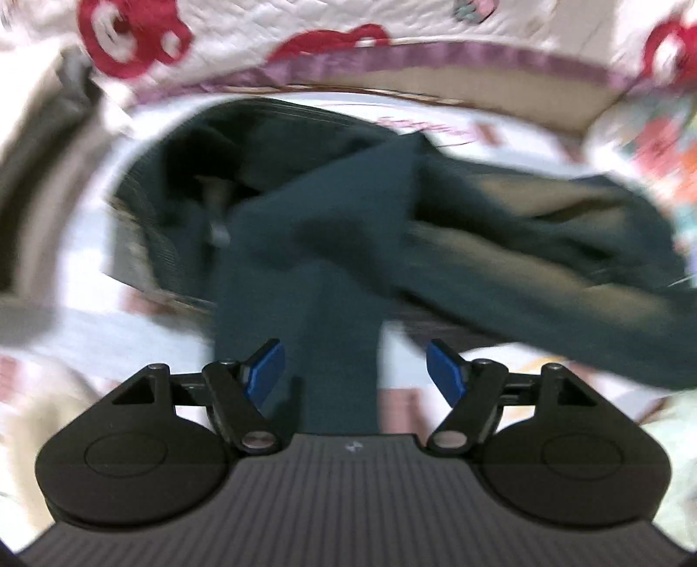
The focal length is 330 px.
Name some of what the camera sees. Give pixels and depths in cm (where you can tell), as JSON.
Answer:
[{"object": "frayed hem", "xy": [144, 244], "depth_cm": 20.2}, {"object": "jeans", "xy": [305, 271]}, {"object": "checked mat", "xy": [144, 332], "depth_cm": 24.8}]

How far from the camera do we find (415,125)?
17.33 inches

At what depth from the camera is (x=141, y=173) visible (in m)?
0.199

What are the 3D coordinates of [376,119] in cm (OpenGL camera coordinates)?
(3.8, 23.1, -43.5)

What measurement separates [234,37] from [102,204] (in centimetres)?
30.0

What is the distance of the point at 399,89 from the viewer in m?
0.449

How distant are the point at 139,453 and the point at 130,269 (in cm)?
20.5

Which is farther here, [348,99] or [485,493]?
[348,99]

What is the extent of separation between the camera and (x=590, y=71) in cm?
33.9

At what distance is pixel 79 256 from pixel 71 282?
0.034 meters

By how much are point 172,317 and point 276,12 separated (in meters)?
0.415

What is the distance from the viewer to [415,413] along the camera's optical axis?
236 millimetres

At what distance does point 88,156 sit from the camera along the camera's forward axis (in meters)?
0.327

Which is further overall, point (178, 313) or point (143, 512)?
point (178, 313)

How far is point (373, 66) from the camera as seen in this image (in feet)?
1.360

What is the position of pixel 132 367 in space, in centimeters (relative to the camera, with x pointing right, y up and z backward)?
(-18.9, -7.7, -22.9)

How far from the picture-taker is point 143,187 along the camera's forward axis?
199 millimetres

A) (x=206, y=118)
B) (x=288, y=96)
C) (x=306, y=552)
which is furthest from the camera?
(x=288, y=96)
